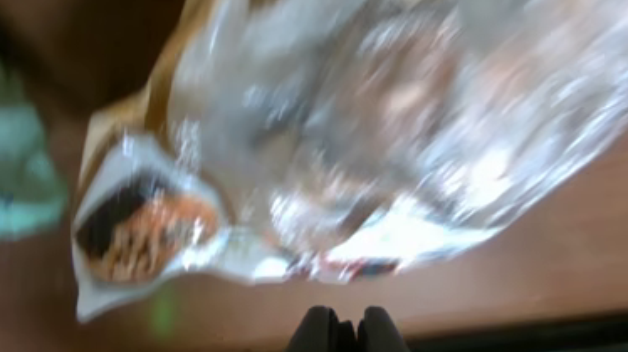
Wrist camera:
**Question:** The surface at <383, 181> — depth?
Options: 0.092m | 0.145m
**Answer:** 0.145m

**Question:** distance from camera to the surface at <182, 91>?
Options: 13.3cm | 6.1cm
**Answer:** 13.3cm

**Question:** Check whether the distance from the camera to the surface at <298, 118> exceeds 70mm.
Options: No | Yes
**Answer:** Yes

